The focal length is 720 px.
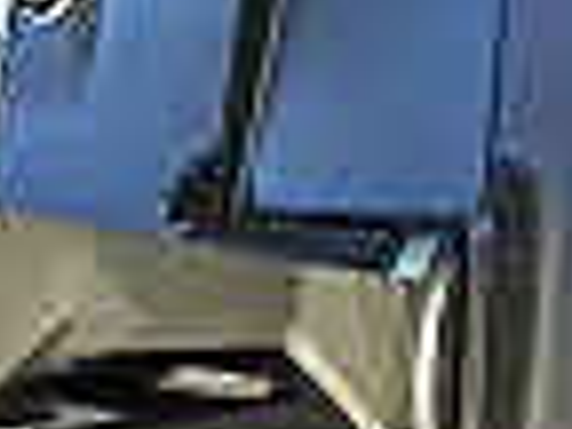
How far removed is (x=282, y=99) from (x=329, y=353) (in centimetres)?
27.2

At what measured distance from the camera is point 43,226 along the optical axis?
0.592 ft

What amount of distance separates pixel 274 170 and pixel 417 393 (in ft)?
0.715

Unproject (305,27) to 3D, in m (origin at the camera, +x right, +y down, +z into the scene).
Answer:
(0.015, -0.134, 0.520)

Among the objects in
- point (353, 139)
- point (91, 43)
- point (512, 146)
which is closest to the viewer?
point (512, 146)

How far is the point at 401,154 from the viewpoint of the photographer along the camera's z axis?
458mm

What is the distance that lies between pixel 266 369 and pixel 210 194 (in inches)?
9.46

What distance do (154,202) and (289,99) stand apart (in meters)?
0.119

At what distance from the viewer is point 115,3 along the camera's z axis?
22.27 inches

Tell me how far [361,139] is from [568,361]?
0.655 ft

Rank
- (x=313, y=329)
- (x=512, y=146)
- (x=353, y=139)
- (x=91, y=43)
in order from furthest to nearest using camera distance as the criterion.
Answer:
1. (x=91, y=43)
2. (x=353, y=139)
3. (x=512, y=146)
4. (x=313, y=329)

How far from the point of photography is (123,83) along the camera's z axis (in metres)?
0.551

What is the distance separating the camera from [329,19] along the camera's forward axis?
51.3 cm

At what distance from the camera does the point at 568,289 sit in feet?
1.200

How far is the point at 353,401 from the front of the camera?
297 millimetres

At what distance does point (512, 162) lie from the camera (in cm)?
39.3

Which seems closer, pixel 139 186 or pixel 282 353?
pixel 282 353

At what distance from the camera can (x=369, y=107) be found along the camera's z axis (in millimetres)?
481

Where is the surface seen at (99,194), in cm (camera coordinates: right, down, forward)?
(-13.3, -1.4, 54.2)

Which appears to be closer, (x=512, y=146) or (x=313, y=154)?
(x=512, y=146)

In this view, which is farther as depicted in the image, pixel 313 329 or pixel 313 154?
pixel 313 154

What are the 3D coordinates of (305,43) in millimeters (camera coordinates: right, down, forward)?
(15, -122, 517)

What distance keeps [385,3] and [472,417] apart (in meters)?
0.286
